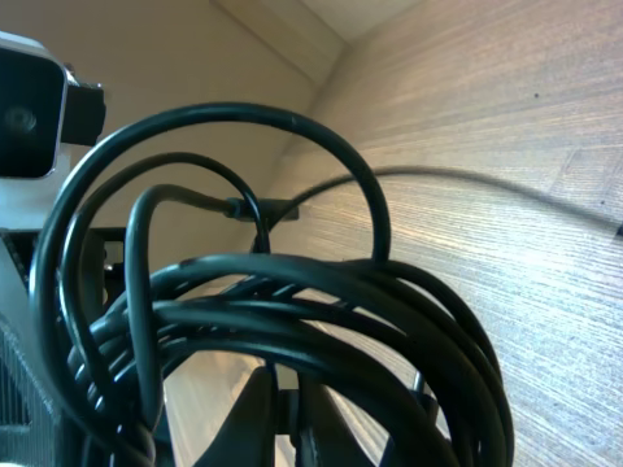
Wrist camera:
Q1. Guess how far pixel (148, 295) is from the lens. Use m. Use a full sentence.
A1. The depth at pixel (148, 295) is 0.075 m.

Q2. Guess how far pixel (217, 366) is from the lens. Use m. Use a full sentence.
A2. The depth at pixel (217, 366) is 0.631 m.

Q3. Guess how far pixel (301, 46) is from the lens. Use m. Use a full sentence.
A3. The depth at pixel (301, 46) is 0.870 m.

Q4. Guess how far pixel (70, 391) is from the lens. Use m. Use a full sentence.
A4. The depth at pixel (70, 391) is 0.075 m.

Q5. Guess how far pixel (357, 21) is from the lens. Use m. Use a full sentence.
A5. The depth at pixel (357, 21) is 0.821 m.

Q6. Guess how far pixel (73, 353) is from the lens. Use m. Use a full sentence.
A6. The depth at pixel (73, 353) is 0.081 m.

